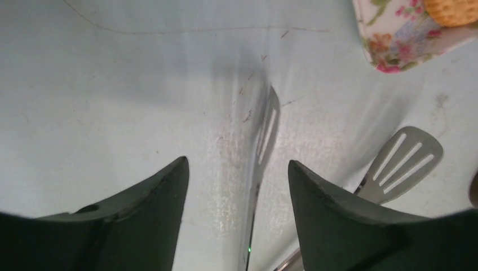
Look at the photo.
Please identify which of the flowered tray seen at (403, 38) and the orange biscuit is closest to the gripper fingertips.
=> the flowered tray
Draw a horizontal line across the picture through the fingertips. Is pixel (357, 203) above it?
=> no
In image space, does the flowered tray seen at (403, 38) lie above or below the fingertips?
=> above
